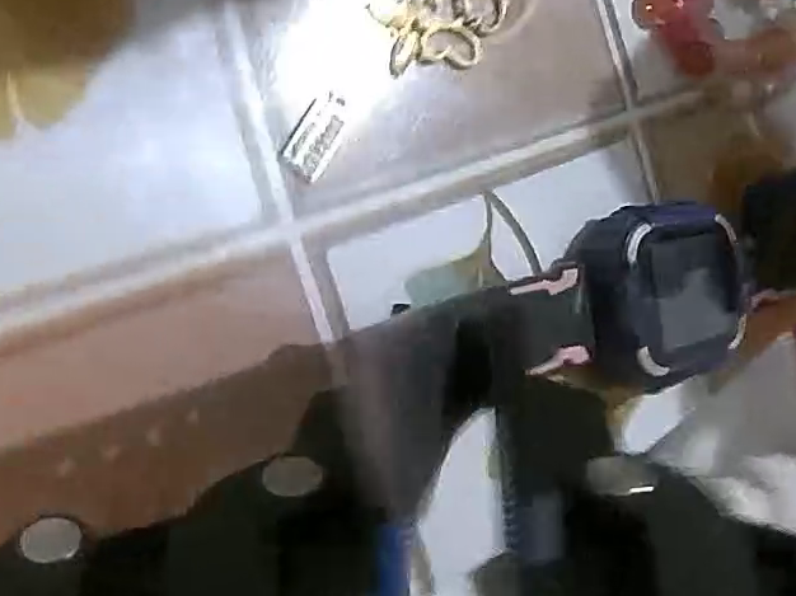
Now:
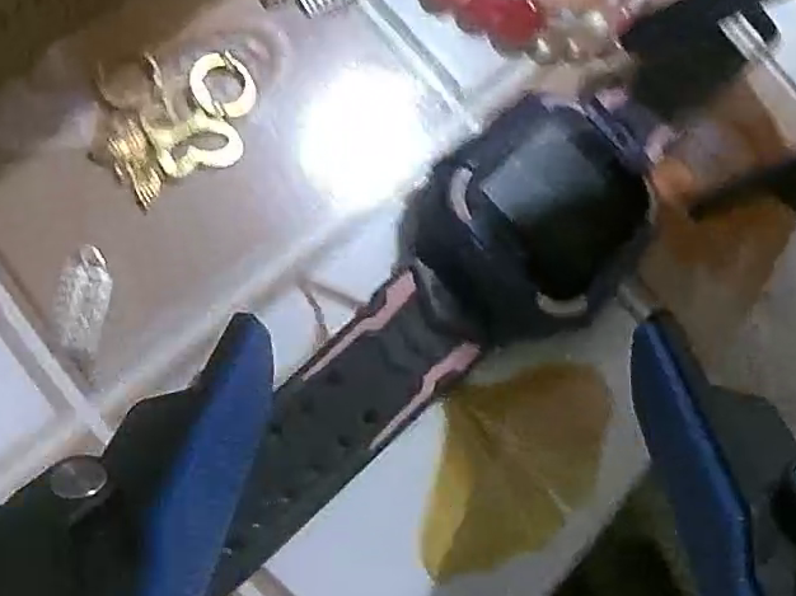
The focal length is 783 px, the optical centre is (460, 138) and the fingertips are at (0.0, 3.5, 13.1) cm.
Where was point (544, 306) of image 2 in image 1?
[643, 359]
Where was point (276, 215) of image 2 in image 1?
[487, 128]
